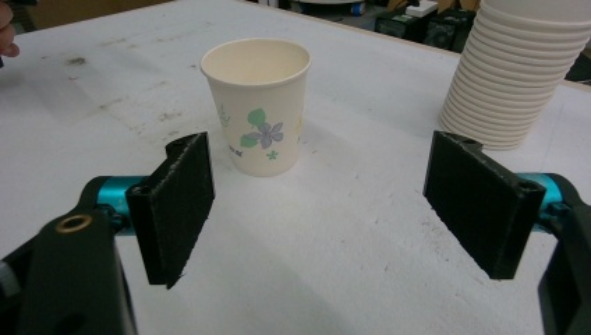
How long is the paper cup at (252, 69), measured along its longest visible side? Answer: About 9.8 cm.
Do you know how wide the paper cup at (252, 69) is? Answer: About 5.6 cm.
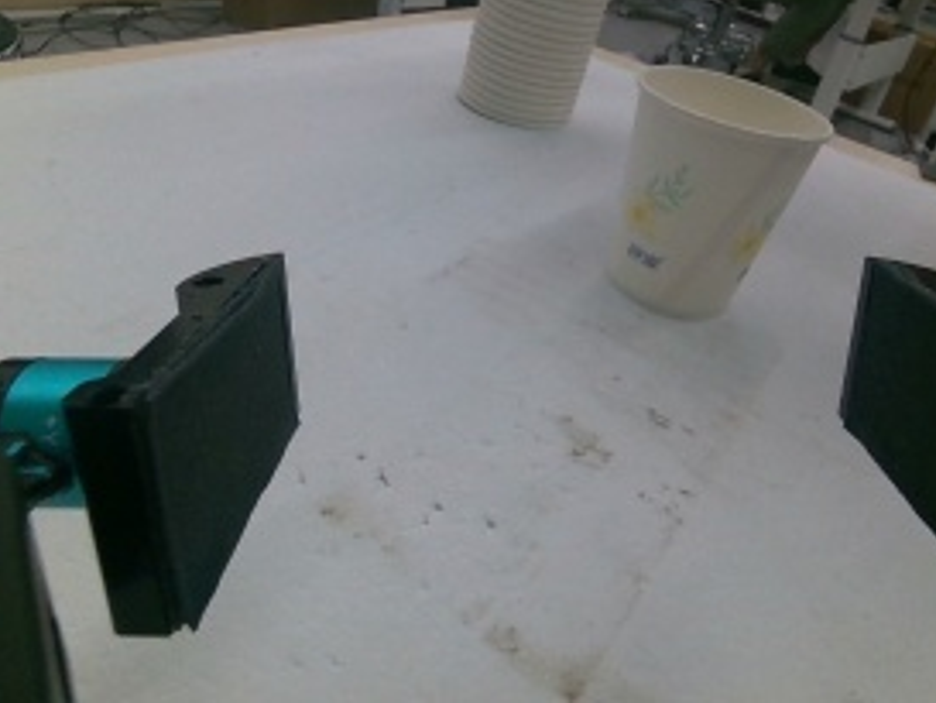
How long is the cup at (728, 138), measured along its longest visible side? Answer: About 9.8 cm.
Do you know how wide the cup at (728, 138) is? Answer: About 5.8 cm.
